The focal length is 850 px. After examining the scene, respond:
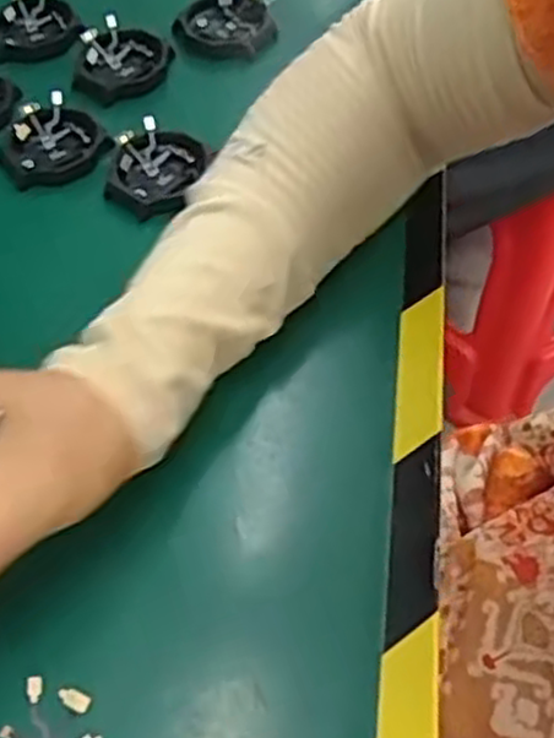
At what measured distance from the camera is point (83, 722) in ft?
0.89

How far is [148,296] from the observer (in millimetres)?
312

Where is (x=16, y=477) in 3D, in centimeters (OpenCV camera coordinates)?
(-8.0, 3.3, 25.1)

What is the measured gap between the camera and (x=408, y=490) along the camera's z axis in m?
0.33

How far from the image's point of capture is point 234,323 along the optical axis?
12.76 inches

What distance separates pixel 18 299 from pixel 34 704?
8.84 inches

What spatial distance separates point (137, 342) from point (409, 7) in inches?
6.85

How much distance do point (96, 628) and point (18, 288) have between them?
8.10 inches

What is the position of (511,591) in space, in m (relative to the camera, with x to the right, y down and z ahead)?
(0.113, 0.109, 0.424)

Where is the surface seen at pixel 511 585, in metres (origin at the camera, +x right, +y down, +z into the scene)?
(0.113, 0.107, 0.425)

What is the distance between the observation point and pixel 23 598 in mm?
289

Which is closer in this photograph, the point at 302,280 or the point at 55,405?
the point at 55,405

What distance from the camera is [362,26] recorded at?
367mm

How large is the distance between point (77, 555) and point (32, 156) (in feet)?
0.74

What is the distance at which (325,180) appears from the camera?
1.129ft

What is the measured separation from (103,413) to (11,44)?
305 mm

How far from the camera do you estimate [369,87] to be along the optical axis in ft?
1.15

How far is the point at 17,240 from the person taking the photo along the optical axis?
41.8cm

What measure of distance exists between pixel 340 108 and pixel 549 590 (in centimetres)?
23.8
